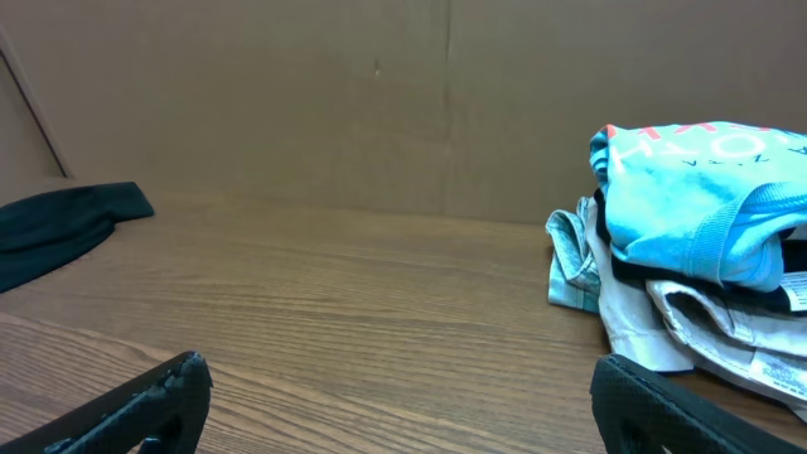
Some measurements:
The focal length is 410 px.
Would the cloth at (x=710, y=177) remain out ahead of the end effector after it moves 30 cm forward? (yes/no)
No
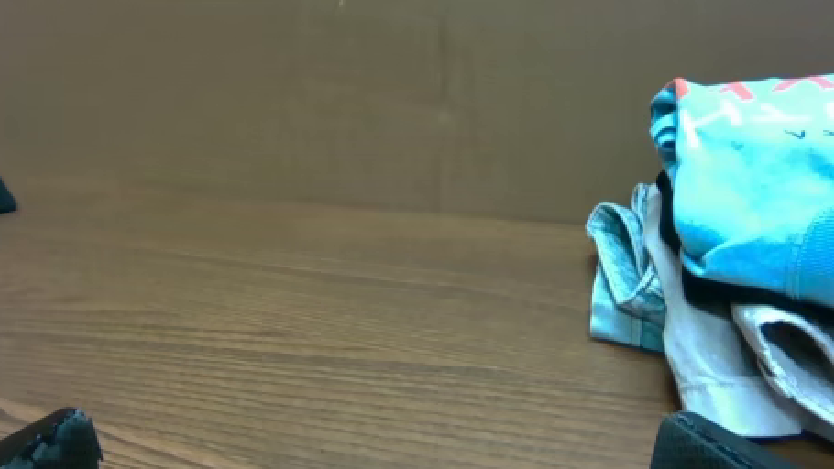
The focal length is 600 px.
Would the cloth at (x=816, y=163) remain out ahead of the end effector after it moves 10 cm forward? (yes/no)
Yes
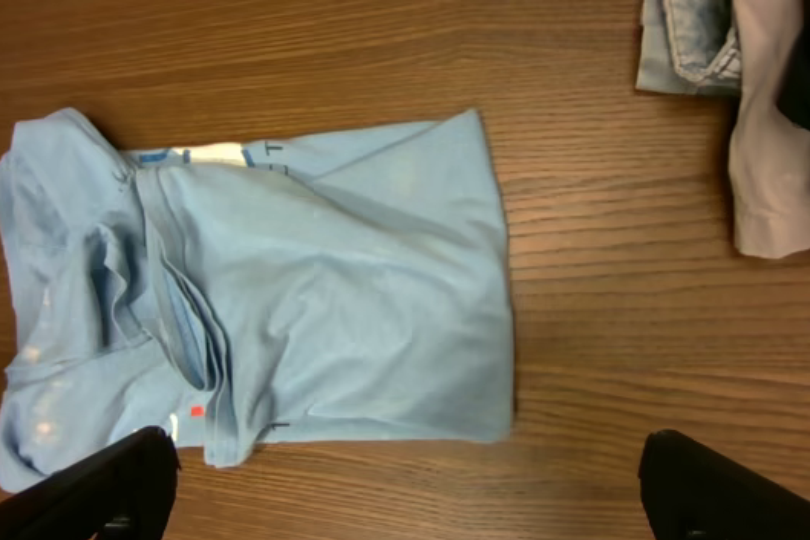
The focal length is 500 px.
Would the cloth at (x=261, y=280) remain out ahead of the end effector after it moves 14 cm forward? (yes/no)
Yes
